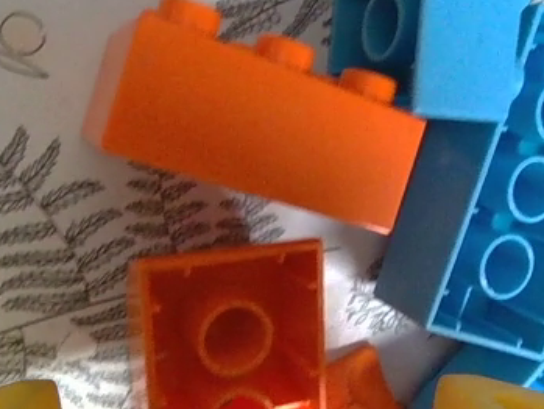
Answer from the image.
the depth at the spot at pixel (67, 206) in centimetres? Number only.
10.9
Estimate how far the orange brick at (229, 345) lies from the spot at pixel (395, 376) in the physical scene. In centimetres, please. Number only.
5.4
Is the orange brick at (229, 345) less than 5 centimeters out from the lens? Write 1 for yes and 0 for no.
0
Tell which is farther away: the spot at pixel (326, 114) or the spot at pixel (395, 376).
spot at pixel (395, 376)
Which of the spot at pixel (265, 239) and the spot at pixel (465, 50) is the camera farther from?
spot at pixel (265, 239)
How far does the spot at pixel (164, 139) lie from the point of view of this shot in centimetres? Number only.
8.2
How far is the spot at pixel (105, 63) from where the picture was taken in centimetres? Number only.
10.0
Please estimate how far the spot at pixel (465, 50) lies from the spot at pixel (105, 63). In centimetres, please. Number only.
5.9
